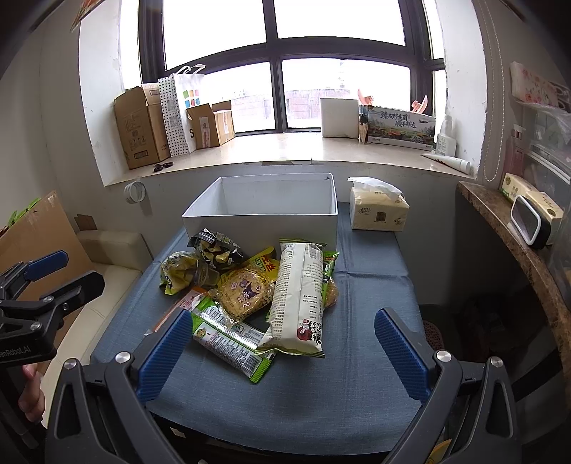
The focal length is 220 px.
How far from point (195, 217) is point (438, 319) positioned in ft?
3.65

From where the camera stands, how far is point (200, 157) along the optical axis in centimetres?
75.3

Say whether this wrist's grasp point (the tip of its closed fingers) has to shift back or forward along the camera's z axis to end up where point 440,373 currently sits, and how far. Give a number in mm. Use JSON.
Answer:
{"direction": "back", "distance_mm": 76}

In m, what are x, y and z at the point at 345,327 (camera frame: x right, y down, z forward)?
(0.098, 0.123, 0.309)

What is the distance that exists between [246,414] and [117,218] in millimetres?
1027

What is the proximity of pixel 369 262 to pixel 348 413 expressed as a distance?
289mm

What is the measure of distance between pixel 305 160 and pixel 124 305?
1.895 ft

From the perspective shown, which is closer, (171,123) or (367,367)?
(367,367)

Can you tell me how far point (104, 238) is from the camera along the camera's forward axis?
2.738ft

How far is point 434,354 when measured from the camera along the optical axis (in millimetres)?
63

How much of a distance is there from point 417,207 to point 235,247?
55.5cm

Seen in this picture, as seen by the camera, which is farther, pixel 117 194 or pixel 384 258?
pixel 117 194

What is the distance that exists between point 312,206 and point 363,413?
46.7 centimetres

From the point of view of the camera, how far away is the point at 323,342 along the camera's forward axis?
29.4 cm

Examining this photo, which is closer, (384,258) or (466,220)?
(384,258)

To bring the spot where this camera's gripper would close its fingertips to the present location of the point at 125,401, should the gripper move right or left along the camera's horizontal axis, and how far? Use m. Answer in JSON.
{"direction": "left", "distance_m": 0.049}

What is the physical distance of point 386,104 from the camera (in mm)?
850

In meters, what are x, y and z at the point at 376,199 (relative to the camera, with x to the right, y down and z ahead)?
(0.217, -0.108, 0.461)

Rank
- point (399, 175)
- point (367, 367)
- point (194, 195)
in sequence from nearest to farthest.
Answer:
point (367, 367), point (399, 175), point (194, 195)

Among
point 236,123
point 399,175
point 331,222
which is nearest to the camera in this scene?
point 331,222

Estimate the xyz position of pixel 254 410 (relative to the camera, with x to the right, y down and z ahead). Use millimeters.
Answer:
(-33, 207, 220)

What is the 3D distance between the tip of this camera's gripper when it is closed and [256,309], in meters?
0.19

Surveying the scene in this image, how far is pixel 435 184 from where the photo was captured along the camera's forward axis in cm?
51.9

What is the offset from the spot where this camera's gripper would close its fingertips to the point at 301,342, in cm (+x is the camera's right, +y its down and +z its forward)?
(2.1, 6.7, 9.4)

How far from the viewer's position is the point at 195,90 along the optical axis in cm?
82.0

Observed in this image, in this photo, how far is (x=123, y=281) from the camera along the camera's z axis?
79.7cm

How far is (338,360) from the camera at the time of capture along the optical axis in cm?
26.9
